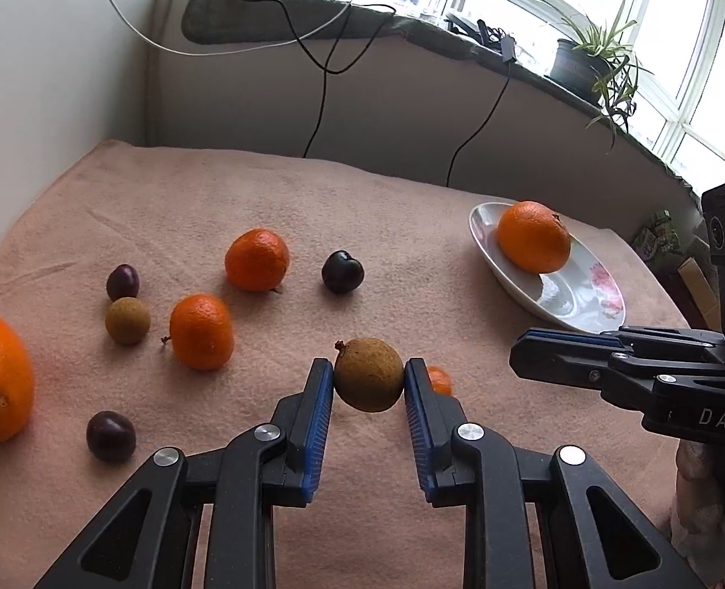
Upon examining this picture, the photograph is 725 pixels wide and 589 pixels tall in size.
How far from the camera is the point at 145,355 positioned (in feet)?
0.49

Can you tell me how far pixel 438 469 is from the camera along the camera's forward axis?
71 mm

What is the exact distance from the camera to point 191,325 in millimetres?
140

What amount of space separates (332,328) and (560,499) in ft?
0.52

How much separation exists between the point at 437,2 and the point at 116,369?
4.513 ft

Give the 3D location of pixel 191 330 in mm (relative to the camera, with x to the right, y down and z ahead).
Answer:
(-78, 17, 140)

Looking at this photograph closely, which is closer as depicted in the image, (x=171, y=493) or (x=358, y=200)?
(x=171, y=493)

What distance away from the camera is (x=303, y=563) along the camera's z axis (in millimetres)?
102

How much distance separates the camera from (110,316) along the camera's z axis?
0.14 m

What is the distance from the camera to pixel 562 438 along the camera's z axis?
172 millimetres

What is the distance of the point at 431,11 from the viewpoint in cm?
89.5

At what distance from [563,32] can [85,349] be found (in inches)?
65.59

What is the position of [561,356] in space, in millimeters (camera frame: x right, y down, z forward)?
(80, 26, 118)

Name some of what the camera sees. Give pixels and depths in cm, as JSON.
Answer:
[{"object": "pink blanket", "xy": [430, 223], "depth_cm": 31.3}, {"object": "longan", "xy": [369, 375], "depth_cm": 11.1}]

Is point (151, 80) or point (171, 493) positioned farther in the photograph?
point (151, 80)

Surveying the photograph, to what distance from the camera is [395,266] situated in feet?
0.82

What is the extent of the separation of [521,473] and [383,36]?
1.585 ft

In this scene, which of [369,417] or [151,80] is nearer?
[369,417]
